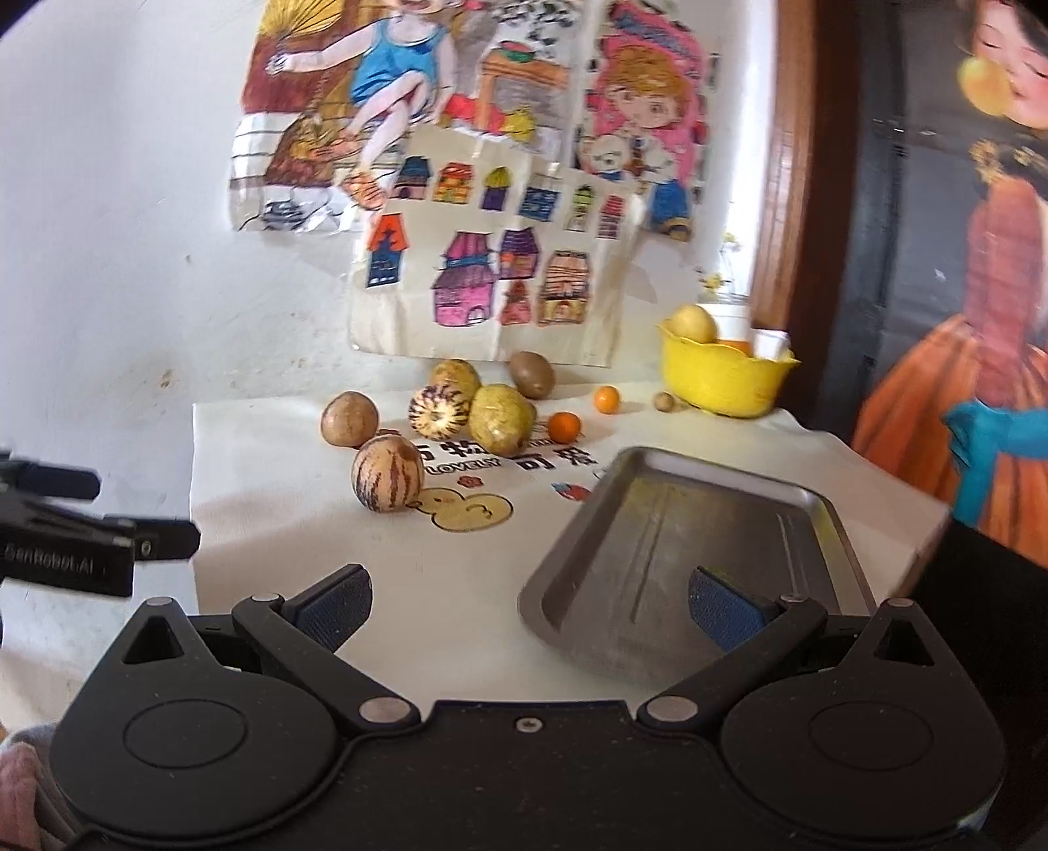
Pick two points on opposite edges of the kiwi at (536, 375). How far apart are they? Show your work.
Actual size ≈ 5.2 cm
Edges: (511, 375), (555, 375)
Size in pixels = 555 - 511 = 44 px
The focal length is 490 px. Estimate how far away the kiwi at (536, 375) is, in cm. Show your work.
Depth = focal length × actual size / size in pixels = 490 × 5.2 / 44 = 57.9 cm
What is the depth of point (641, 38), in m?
0.498
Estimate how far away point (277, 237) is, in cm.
40.8
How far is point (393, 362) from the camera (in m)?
0.533
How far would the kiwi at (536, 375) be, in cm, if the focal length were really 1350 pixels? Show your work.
Depth = focal length × actual size / size in pixels = 1350 × 5.2 / 44 = 159.5 cm
